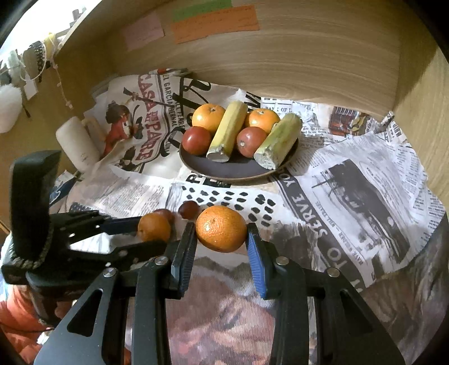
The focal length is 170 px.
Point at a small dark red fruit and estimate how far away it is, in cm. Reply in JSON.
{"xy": [197, 138], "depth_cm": 24.9}
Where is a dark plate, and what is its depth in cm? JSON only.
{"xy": [239, 169], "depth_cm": 24.0}
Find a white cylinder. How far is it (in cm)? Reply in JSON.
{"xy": [73, 138], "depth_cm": 30.4}
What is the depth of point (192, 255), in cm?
9.5
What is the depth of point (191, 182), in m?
0.250
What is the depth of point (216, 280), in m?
0.142
